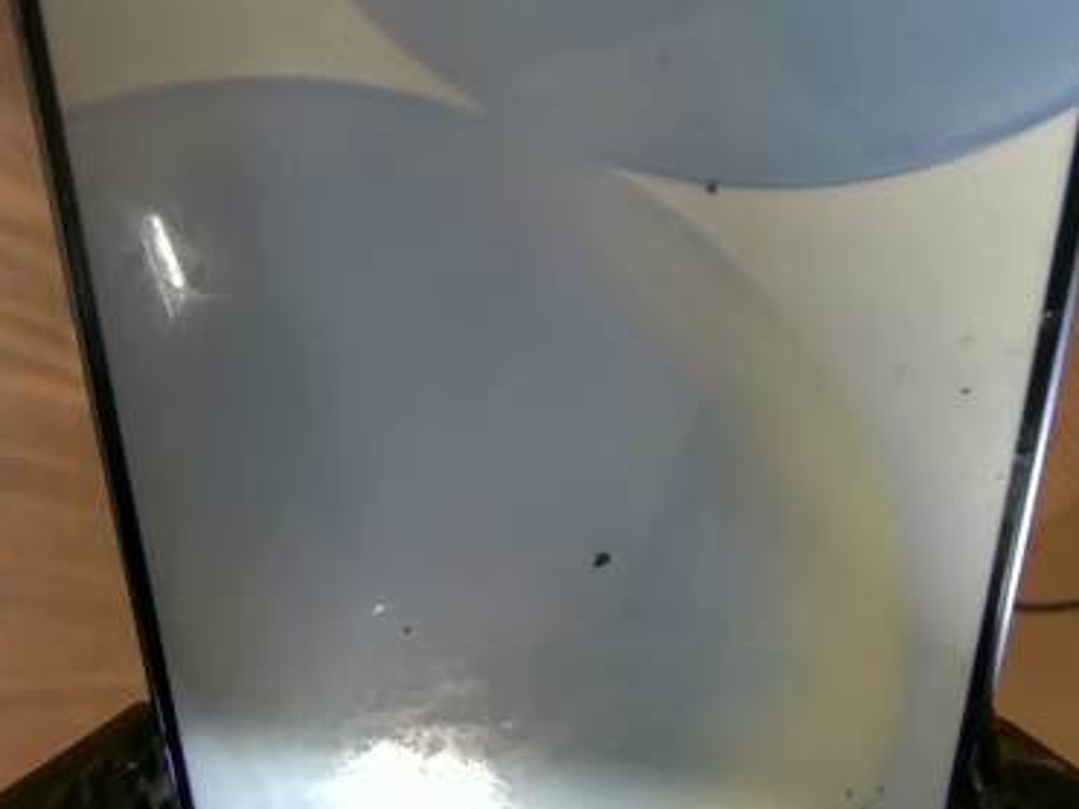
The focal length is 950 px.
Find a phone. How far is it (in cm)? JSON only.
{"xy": [571, 190], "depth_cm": 6.9}
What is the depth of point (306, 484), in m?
0.079
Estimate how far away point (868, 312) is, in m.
0.071
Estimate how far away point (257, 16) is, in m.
0.065
